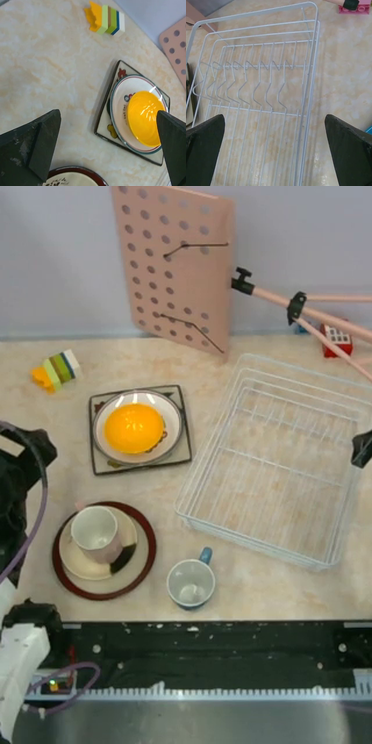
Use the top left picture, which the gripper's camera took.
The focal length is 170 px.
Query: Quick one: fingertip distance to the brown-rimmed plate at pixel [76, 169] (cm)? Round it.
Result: 20 centimetres.
